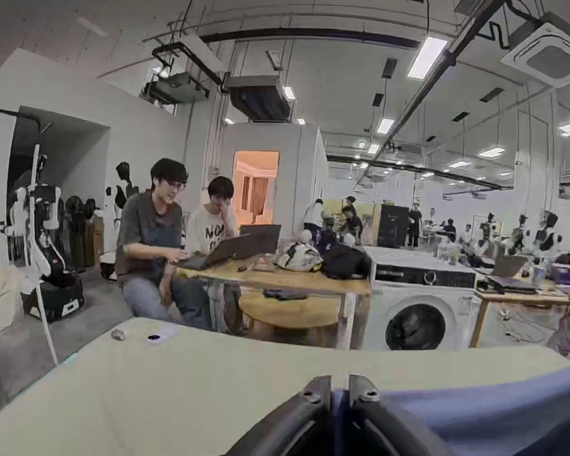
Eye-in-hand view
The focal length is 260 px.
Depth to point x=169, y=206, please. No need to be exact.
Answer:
5 feet
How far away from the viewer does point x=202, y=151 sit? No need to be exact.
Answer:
19 feet
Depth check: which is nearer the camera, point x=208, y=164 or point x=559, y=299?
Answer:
point x=559, y=299
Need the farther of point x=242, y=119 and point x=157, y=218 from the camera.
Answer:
point x=242, y=119
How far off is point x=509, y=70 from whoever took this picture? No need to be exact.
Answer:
13 feet
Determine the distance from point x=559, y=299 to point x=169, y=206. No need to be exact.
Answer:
8 feet
